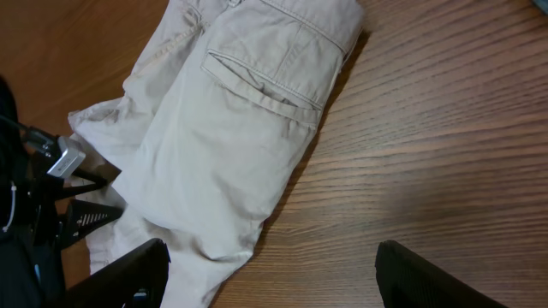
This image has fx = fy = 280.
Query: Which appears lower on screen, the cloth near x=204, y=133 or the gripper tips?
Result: The gripper tips.
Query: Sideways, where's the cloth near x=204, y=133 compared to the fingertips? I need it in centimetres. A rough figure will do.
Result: 7 cm left.
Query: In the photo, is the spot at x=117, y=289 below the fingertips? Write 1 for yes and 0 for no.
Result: 1.
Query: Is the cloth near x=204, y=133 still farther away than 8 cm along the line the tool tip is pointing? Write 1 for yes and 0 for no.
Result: 1
